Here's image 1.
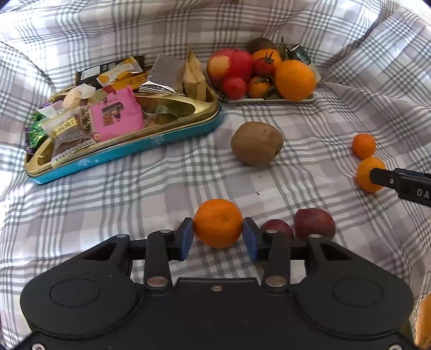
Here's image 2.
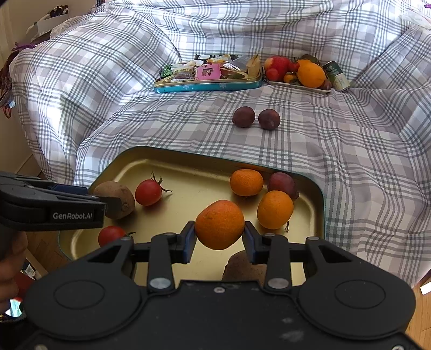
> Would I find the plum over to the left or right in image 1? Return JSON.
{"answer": "right"}
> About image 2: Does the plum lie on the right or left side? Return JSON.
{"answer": "right"}
